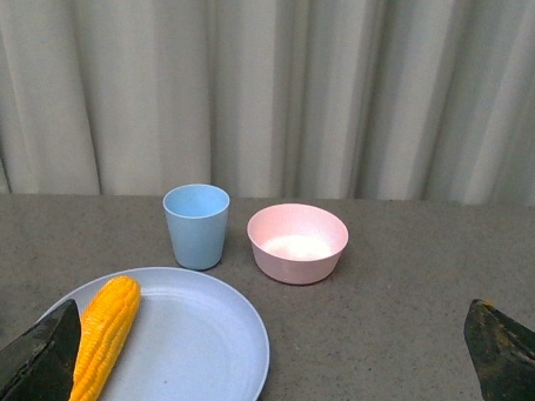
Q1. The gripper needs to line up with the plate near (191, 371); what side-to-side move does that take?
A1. 0.040 metres left.

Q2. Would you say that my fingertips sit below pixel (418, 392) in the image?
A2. No.

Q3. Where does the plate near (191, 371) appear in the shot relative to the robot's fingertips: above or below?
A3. Below.

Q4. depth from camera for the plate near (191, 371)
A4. ~0.428 metres.

